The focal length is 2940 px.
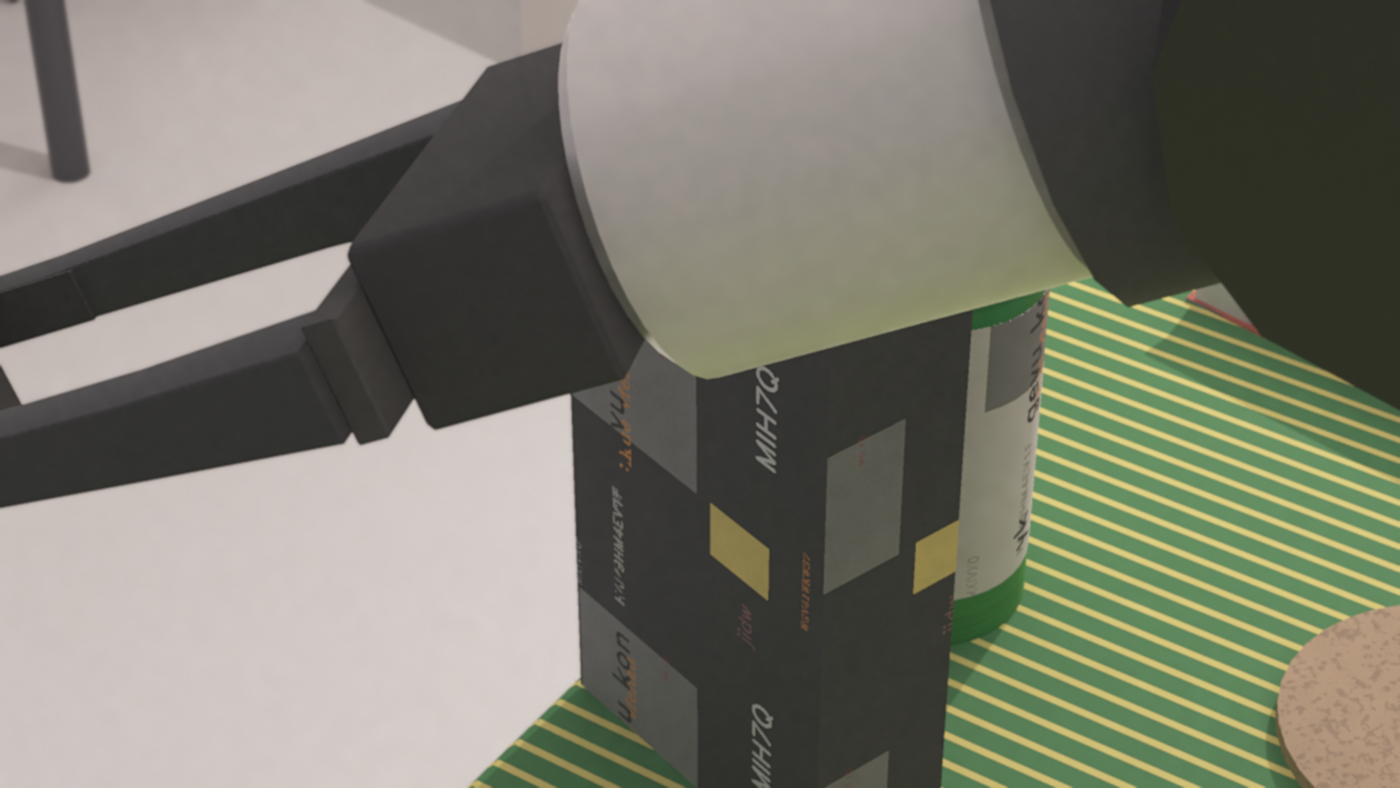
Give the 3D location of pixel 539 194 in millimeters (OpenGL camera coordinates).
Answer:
(-23, 29, -427)

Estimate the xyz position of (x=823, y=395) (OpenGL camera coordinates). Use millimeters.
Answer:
(24, 0, -570)

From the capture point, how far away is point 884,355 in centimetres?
57.3

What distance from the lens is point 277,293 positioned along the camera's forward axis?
198.8 centimetres

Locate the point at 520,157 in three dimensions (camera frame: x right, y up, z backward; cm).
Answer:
(-2.7, 3.6, -44.6)

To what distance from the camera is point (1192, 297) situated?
2.734 ft

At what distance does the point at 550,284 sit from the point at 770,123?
1.60 inches

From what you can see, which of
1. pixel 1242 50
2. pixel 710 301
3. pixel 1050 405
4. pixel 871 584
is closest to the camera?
pixel 1242 50

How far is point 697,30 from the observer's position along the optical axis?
0.430m

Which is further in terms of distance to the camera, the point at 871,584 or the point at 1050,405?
the point at 1050,405

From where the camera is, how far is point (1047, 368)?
2.652ft

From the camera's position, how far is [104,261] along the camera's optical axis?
21.00 inches

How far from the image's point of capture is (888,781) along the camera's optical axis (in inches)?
25.55

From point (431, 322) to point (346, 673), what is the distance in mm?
1268

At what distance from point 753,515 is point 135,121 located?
1627mm

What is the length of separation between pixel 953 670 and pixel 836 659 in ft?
0.341

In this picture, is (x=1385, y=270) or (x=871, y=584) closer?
(x=1385, y=270)

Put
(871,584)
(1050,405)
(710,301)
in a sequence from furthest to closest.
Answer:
1. (1050,405)
2. (871,584)
3. (710,301)

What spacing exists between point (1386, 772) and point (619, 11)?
1.067ft

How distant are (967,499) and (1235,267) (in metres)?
0.299

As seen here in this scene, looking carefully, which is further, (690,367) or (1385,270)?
(690,367)

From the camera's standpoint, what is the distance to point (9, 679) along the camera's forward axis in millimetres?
1683

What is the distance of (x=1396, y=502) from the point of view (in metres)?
0.762
